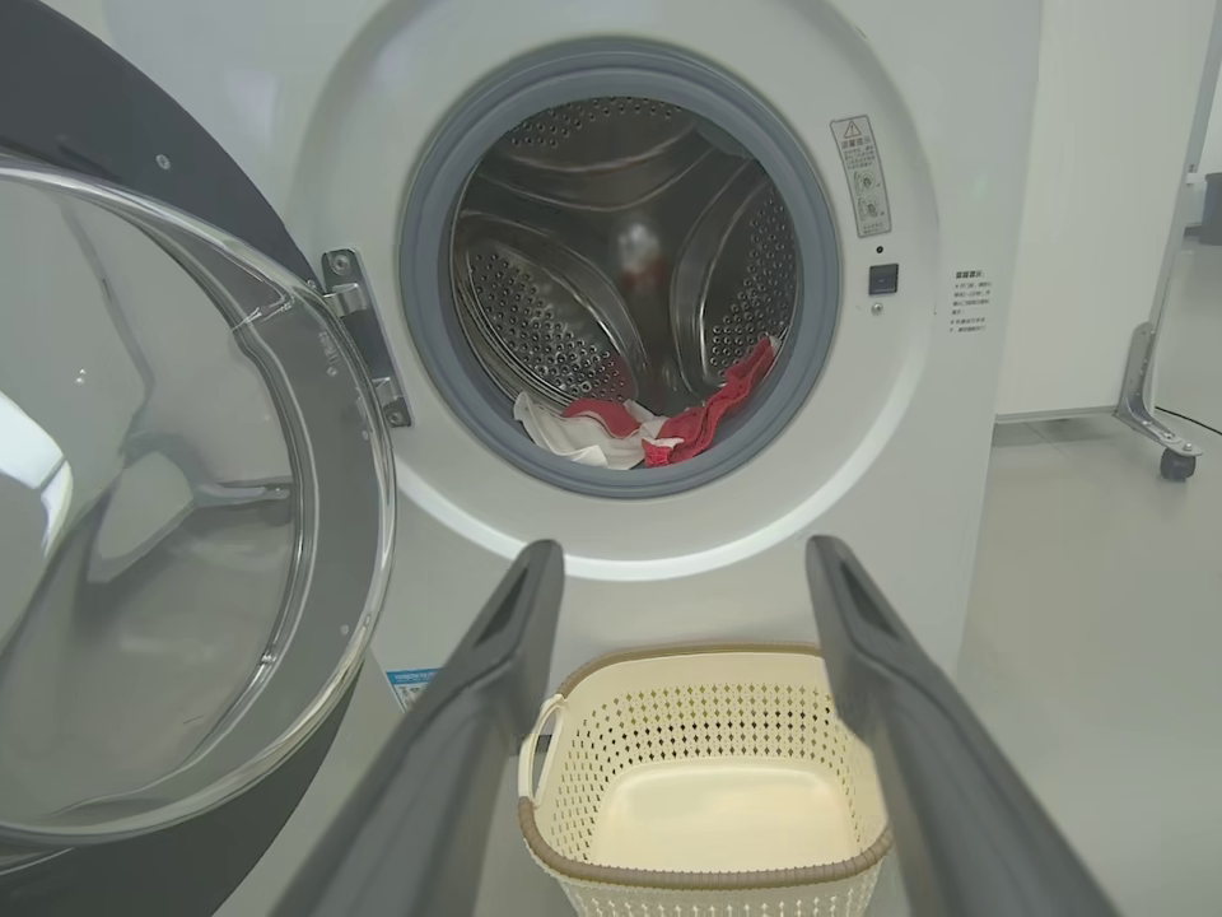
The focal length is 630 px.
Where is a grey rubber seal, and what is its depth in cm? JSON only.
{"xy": [573, 71], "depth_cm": 39.5}
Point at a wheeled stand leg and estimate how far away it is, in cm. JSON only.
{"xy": [1178, 460], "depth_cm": 105.4}
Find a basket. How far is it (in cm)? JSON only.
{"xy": [703, 810], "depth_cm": 60.4}
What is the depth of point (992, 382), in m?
0.484
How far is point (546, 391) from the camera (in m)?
0.647
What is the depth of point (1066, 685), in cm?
69.9
